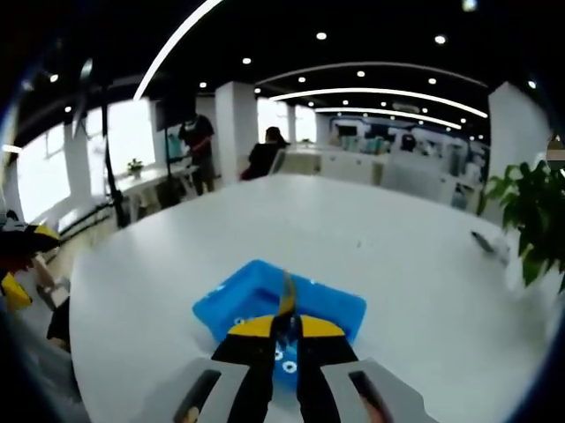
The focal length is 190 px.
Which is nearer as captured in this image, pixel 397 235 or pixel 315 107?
pixel 397 235

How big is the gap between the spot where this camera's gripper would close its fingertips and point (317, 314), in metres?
0.13

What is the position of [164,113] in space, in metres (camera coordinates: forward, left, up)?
(1.214, 1.089, 1.004)

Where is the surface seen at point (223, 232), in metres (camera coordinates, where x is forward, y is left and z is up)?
(0.465, 0.158, -0.021)

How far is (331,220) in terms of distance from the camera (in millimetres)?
510

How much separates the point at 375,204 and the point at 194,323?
0.65 metres

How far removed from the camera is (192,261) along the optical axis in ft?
1.15

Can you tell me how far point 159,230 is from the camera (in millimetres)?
482

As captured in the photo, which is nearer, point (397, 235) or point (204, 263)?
point (204, 263)

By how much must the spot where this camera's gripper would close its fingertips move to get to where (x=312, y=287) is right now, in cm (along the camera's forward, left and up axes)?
(10.1, -3.0, -1.9)

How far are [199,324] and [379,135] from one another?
215.89 inches

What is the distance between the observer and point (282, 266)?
1.113 feet

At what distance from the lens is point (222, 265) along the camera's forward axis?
0.34 metres

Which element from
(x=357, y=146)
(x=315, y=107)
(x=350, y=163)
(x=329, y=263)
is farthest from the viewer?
(x=315, y=107)

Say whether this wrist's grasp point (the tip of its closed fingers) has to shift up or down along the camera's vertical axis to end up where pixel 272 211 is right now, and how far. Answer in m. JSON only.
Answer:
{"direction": "up", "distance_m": 0.099}

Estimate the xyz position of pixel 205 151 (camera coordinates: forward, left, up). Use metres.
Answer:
(2.258, 1.089, 0.995)

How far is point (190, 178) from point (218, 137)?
200.8cm

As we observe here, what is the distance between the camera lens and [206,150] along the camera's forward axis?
2.27 meters

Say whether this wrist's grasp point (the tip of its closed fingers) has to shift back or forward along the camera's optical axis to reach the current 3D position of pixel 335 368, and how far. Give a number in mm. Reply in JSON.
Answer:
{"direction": "back", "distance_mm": 75}

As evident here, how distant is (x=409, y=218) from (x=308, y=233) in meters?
0.35

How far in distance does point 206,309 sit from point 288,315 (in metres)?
0.15

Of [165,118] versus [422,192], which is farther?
[165,118]

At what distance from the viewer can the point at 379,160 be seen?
2.16 m

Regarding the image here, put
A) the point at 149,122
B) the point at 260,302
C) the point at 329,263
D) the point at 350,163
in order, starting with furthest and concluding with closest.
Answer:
the point at 149,122 → the point at 350,163 → the point at 329,263 → the point at 260,302

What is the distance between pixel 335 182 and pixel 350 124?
4.90 meters

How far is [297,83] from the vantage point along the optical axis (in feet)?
11.94

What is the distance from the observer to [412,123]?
360.4 centimetres
